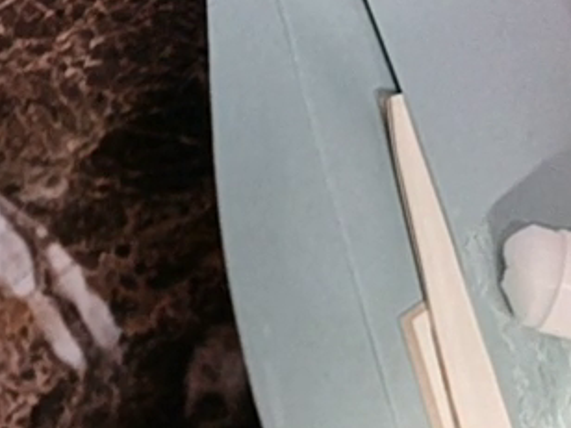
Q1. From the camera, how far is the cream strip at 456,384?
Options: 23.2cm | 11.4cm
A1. 11.4cm

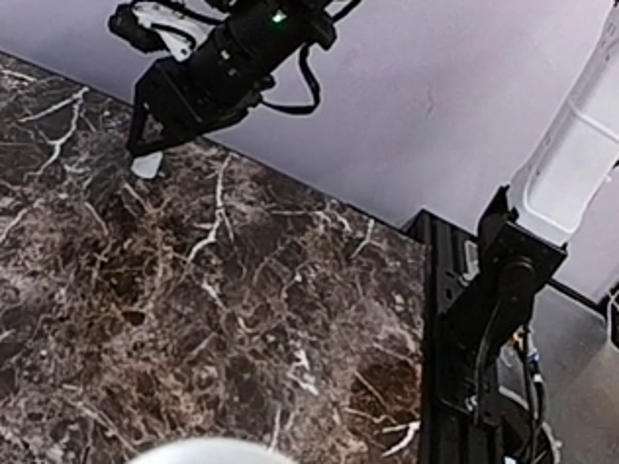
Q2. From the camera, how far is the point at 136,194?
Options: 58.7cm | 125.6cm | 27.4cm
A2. 58.7cm

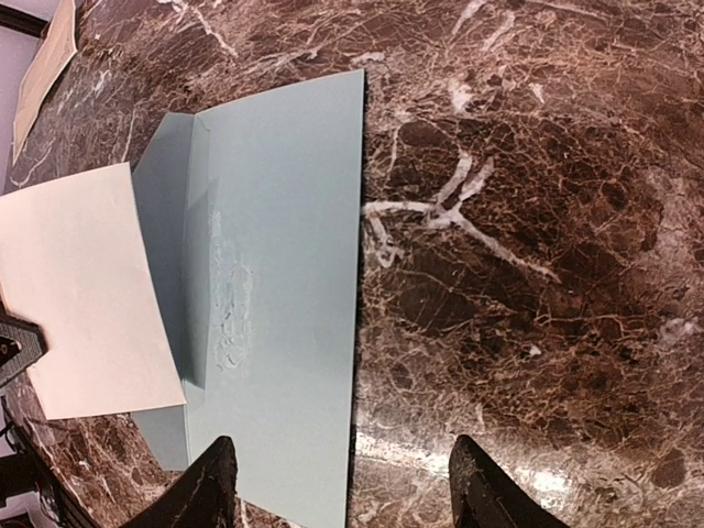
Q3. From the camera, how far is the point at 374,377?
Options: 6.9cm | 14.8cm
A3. 14.8cm

